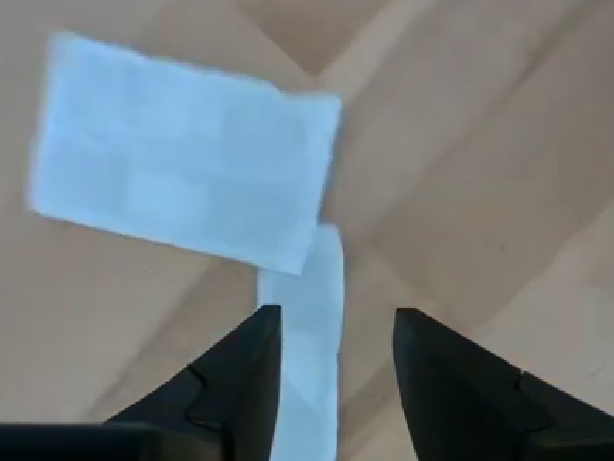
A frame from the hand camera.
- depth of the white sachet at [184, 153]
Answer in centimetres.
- Depth: 15.3 centimetres.
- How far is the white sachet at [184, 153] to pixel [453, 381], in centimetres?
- I'd say 10.8 centimetres.
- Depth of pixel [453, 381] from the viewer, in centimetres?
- 7.5 centimetres, roughly.
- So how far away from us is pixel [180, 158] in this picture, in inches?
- 6.0 inches.
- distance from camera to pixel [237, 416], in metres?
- Estimated at 0.061 metres.
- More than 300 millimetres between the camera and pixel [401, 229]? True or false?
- false
